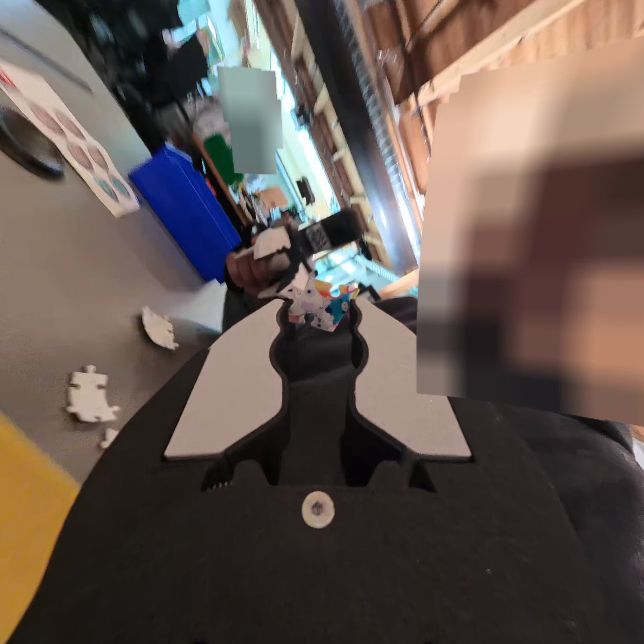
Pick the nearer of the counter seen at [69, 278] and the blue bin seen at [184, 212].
the counter

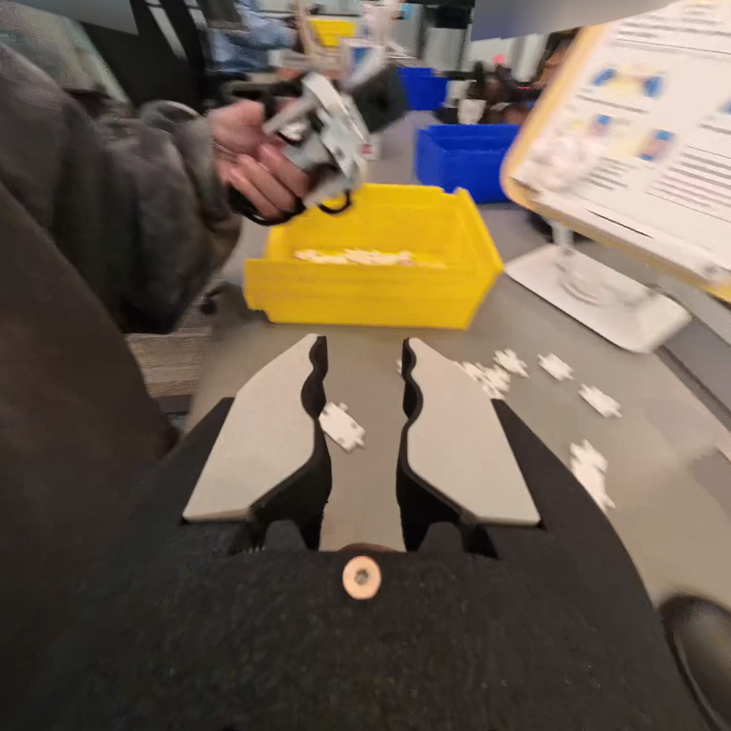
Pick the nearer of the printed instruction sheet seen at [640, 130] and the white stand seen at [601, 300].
the printed instruction sheet

